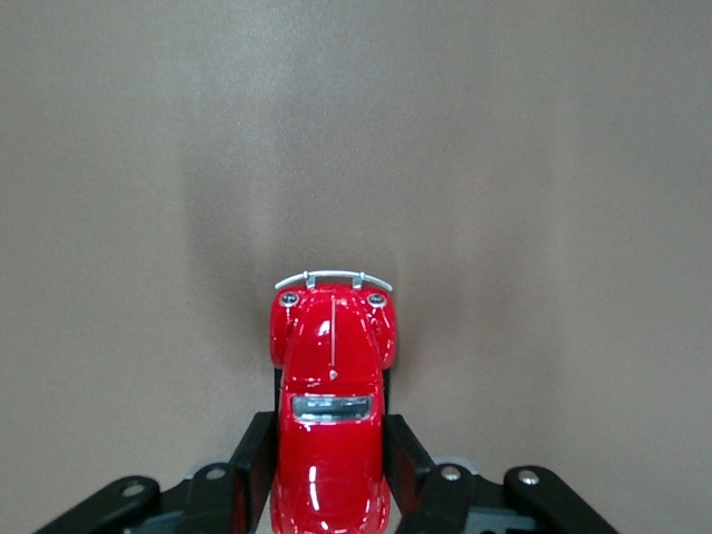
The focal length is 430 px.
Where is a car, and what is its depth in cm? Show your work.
Position in the image: (332, 327)
Endpoints: (276, 402), (385, 402)
Size in the image = 385 - 276 = 109 px
Real size: about 3.5 cm
Distance = focal length * real size / size in the image = 430 * 3.5 / 109 = 13.8 cm
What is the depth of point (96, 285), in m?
0.163
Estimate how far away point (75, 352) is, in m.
0.165
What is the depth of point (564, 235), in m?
0.169
